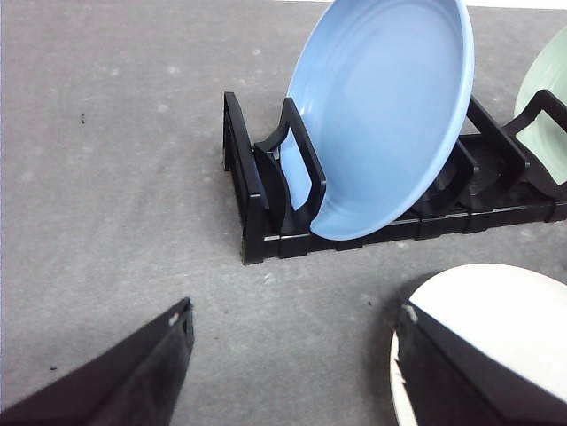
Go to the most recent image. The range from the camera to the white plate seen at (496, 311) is 31.8 cm.
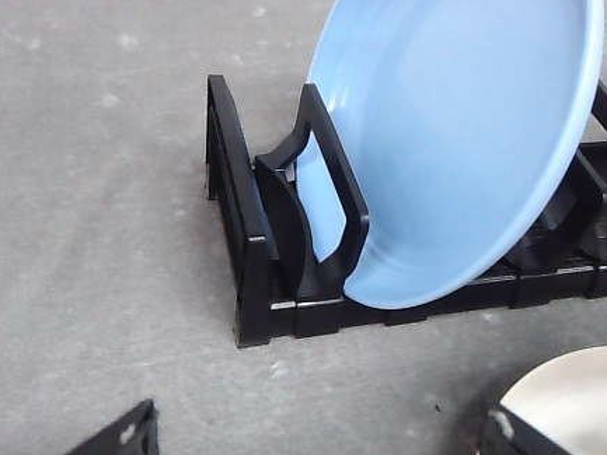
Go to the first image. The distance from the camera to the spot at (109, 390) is 7.7 cm.
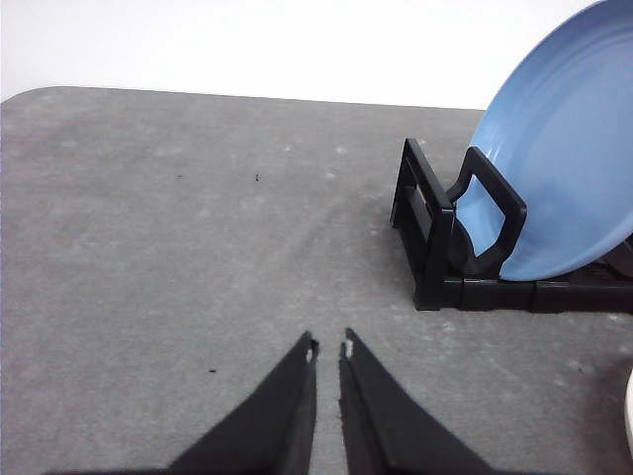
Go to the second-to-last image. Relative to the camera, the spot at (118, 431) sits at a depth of 10.8 cm.
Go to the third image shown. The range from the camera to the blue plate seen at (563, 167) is 32.2 cm.
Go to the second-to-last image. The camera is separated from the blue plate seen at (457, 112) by 30.7 cm.
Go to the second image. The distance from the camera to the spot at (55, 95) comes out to 44.4 cm.
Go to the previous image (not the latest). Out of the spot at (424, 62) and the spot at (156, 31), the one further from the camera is the spot at (156, 31).
